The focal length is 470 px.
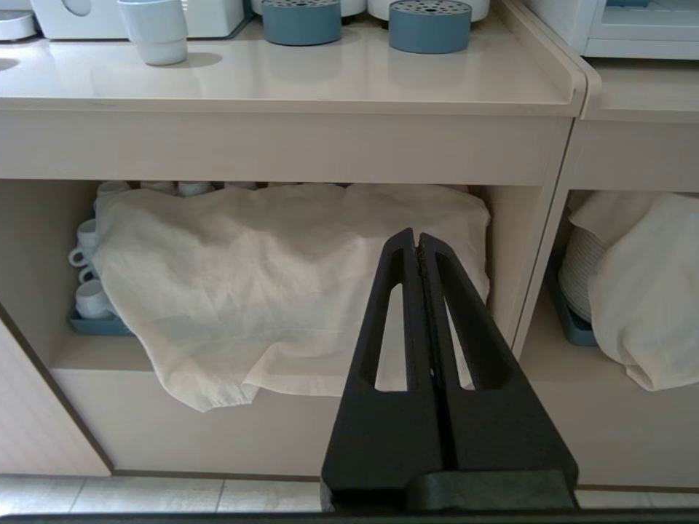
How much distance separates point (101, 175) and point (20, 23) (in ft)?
1.096

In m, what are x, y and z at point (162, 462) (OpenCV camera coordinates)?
(-0.423, 0.455, 1.085)

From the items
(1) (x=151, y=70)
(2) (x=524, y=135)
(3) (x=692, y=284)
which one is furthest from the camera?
(3) (x=692, y=284)

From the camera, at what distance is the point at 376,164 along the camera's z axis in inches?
22.77

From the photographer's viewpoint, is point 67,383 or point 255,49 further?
point 67,383

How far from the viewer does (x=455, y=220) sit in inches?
33.10

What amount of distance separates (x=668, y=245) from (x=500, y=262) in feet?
0.874

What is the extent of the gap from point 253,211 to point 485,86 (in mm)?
475

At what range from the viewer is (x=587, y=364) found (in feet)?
2.770

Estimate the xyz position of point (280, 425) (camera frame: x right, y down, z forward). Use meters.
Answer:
(-0.137, 0.329, 0.955)

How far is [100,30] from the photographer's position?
738 mm

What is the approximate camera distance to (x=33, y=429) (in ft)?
3.277

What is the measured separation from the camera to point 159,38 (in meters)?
0.622

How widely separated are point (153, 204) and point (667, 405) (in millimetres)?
1034

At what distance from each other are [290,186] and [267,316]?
0.841ft

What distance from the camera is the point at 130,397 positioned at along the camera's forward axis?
3.044 feet

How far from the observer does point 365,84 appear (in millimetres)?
571

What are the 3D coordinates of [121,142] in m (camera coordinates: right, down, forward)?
(-0.273, -0.144, 0.585)

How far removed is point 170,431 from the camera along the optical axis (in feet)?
3.268

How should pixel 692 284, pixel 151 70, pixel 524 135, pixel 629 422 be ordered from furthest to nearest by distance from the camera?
1. pixel 629 422
2. pixel 692 284
3. pixel 151 70
4. pixel 524 135

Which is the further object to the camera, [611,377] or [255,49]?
[611,377]

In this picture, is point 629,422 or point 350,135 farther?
point 629,422

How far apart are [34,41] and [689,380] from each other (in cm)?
121.6
